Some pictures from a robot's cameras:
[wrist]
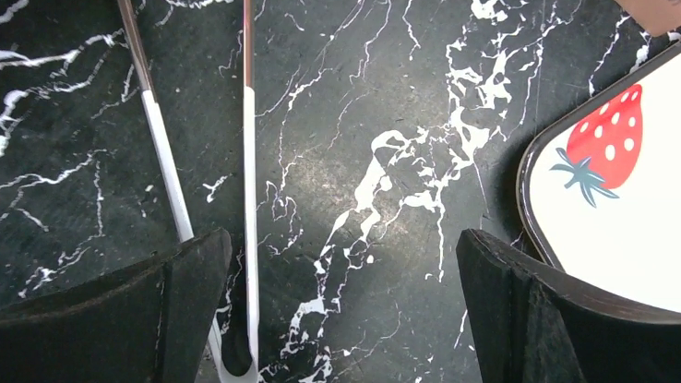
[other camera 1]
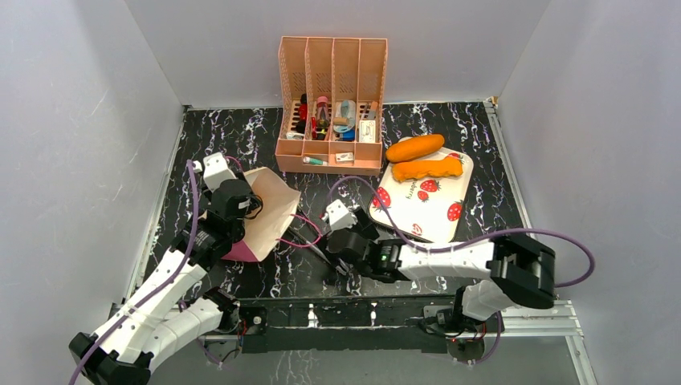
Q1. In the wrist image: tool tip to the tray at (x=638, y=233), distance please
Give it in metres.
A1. 0.217 meters

